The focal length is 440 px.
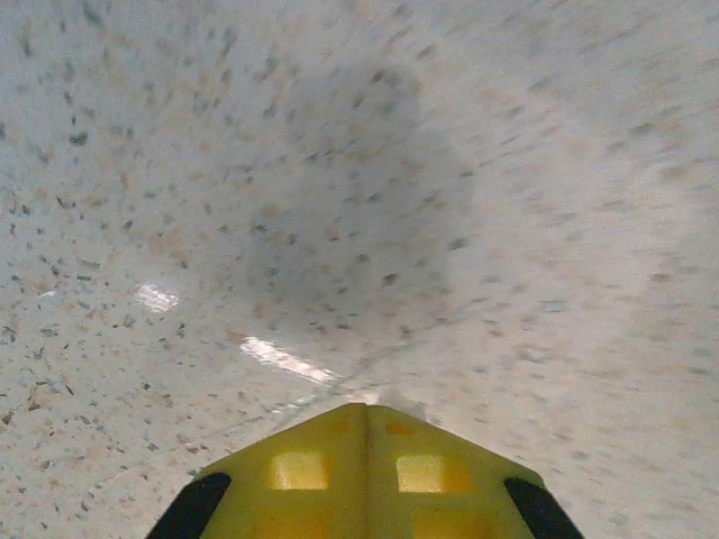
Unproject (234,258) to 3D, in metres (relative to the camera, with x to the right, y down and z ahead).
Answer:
(-0.031, -0.003, 0.109)

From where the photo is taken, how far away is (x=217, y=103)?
9.7 cm

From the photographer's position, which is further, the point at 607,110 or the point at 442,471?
the point at 607,110

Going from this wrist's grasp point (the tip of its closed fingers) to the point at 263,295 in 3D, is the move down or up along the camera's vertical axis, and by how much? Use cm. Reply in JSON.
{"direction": "up", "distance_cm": 2.7}

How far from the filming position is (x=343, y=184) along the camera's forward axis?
0.103m

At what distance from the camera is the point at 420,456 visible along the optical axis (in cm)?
7.0

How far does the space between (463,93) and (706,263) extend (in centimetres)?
7.7

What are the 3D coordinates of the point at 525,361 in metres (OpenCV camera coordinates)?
(0.045, 0.025, 0.119)

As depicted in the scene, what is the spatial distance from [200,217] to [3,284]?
2.15 inches

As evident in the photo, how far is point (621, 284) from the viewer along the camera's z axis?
11.3 centimetres

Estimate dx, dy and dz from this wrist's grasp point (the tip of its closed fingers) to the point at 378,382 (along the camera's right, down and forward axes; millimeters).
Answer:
(4, -3, 27)

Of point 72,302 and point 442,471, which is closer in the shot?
point 442,471

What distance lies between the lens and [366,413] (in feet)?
0.274

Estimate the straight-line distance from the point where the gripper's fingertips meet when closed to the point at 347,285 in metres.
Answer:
0.035

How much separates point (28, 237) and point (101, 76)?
44 mm

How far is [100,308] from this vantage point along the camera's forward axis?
112 millimetres

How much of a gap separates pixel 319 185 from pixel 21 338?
8.9cm

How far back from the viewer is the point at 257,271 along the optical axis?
11.0cm

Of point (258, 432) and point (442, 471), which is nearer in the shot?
point (442, 471)

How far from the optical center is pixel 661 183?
0.105 meters

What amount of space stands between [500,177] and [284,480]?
79 millimetres

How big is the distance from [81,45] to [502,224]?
103mm

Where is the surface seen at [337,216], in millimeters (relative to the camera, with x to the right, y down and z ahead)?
(-5, -13, 106)

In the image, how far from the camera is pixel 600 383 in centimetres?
12.2

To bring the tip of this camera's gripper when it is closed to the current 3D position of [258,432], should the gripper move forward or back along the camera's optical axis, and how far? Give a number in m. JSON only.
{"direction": "forward", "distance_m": 0.032}
